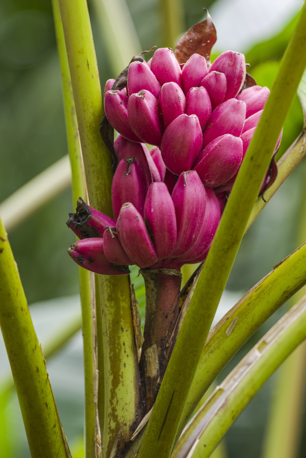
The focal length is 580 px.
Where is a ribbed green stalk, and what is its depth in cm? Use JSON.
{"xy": [101, 202], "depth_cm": 47.9}
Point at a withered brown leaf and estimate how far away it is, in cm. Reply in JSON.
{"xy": [197, 40], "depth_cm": 51.6}
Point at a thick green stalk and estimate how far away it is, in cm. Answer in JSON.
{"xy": [78, 192], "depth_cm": 57.2}
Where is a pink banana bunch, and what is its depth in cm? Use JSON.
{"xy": [173, 171], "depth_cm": 46.2}
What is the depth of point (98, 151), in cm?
47.3
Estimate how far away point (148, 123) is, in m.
0.453
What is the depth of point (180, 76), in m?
0.478
